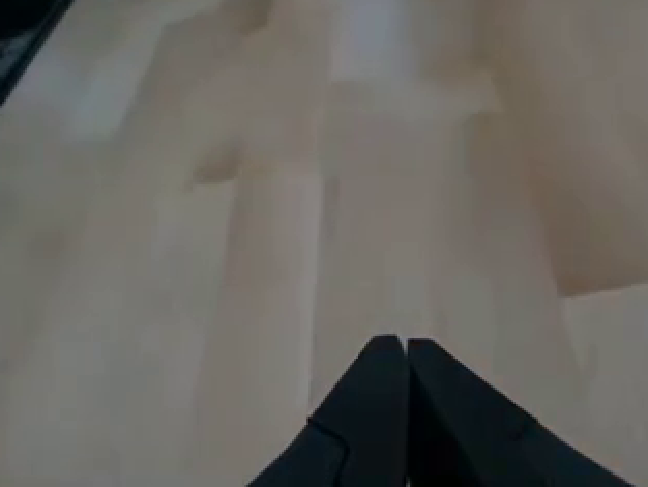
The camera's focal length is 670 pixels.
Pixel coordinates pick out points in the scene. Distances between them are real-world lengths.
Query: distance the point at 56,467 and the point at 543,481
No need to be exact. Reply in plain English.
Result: It comes to 247 millimetres.
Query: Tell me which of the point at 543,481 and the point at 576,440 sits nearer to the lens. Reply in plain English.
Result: The nearer one is the point at 543,481.
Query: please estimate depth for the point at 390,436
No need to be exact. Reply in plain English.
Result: Its depth is about 69 millimetres.
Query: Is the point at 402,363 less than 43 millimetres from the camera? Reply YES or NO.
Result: NO
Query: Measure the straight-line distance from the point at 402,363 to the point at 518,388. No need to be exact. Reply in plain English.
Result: Best guess: 150 millimetres.
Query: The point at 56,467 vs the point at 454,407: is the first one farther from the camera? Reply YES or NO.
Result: YES
